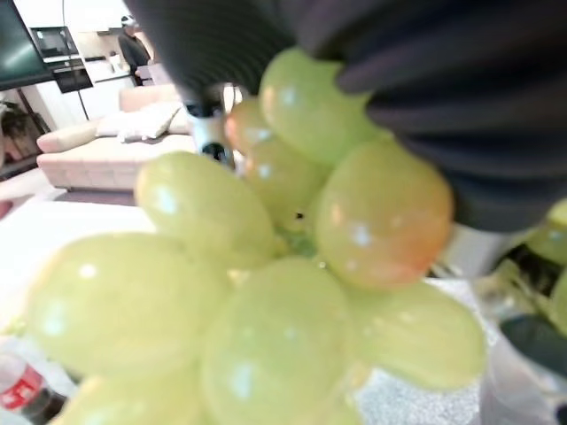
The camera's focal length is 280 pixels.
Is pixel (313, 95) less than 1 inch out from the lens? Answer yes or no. No
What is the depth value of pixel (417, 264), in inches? Pixel (417, 264) sits about 2.6 inches away.
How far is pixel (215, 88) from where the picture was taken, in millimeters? The camera is 71 millimeters from pixel (215, 88).
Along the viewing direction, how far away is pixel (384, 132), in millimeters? It's 68 millimeters away.
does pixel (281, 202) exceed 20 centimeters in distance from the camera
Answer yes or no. No
